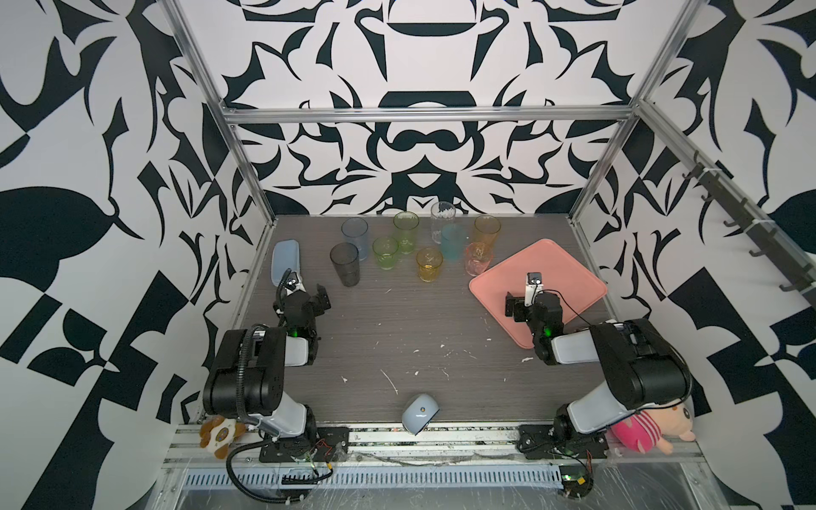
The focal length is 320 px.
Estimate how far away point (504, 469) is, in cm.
72.8
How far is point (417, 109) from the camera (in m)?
0.966
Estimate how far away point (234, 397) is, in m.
0.428
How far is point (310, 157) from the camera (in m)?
1.086
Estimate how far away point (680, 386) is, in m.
0.464
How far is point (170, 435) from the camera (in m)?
0.760
